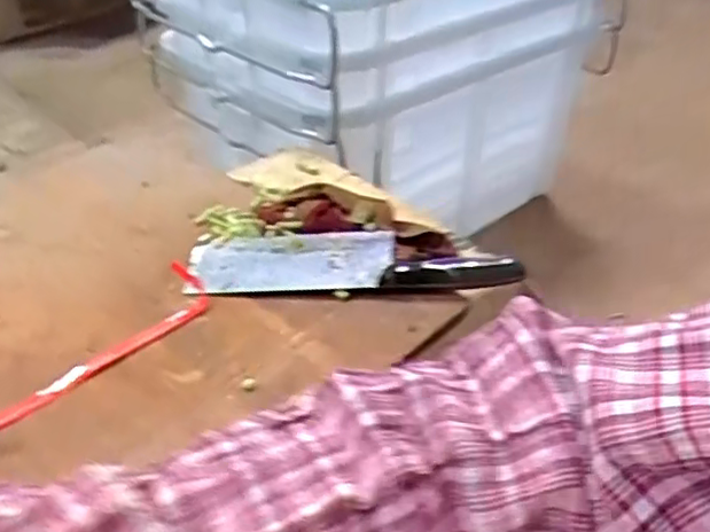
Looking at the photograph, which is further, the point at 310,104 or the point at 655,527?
the point at 310,104

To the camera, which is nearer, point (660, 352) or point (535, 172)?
point (660, 352)

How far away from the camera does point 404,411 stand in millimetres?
223

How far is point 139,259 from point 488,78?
679 millimetres

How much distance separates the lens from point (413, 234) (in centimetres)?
67.6

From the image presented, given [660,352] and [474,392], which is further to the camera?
[474,392]

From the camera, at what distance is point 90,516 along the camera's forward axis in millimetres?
177

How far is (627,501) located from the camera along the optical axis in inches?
7.37

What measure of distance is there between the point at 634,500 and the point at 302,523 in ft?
0.289

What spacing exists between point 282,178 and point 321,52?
0.167m

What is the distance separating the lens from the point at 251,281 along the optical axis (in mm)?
623

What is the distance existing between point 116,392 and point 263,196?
306 millimetres

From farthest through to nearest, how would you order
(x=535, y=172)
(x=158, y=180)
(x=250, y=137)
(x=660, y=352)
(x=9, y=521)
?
(x=535, y=172) → (x=250, y=137) → (x=158, y=180) → (x=660, y=352) → (x=9, y=521)

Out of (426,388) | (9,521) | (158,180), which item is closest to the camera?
(9,521)

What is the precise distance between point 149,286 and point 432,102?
0.639 m

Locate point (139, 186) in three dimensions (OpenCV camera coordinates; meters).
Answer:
(-0.225, -0.083, 0.747)

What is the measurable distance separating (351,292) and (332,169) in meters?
0.248

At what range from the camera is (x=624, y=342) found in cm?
21.3

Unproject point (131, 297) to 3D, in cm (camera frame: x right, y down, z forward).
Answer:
(-19.1, 2.7, 61.1)

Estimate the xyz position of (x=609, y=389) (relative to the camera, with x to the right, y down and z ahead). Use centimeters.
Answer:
(6.9, 3.3, 19.4)

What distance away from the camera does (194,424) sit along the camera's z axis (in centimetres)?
50.2

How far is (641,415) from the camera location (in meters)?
0.183

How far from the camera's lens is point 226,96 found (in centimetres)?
105.0
